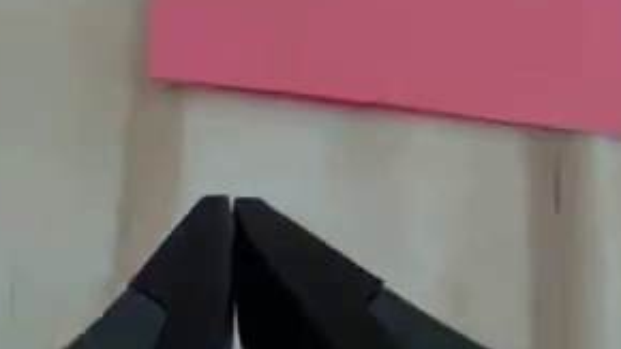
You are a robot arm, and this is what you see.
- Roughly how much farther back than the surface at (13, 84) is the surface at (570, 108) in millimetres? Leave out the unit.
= 35
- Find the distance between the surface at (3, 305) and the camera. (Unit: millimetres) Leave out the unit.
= 164
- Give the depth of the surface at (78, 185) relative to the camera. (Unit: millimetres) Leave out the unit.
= 173
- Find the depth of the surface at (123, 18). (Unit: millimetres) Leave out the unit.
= 184
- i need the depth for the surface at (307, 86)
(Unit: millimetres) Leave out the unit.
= 192
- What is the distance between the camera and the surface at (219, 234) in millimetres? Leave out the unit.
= 91
